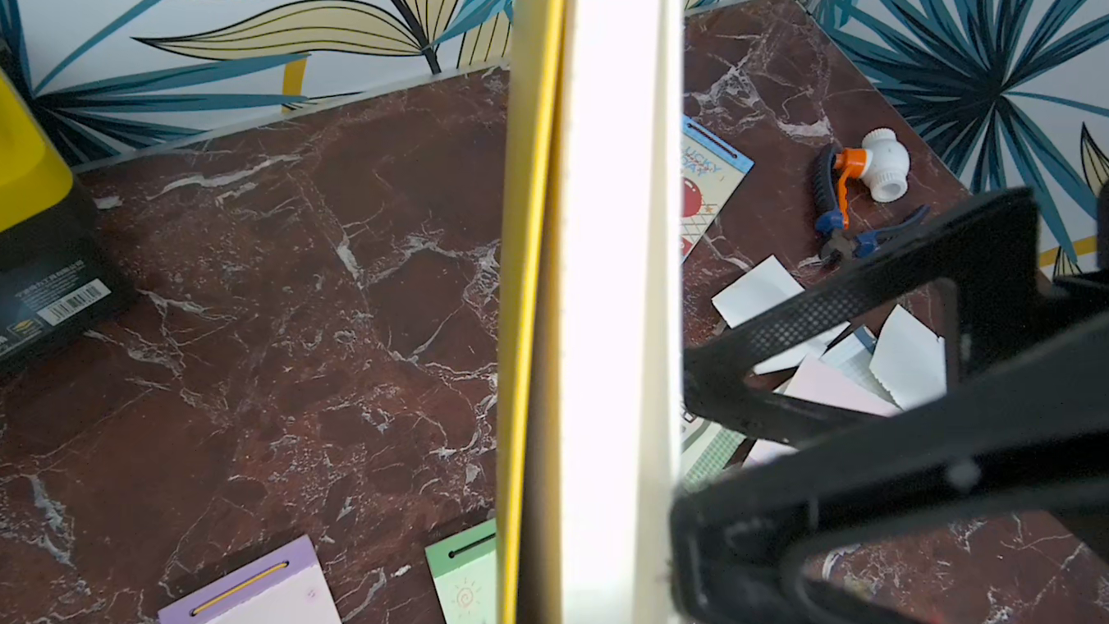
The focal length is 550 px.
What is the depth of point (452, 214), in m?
0.51
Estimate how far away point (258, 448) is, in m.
0.40
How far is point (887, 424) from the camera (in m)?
0.06
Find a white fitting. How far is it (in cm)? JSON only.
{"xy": [886, 170], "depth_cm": 55.6}
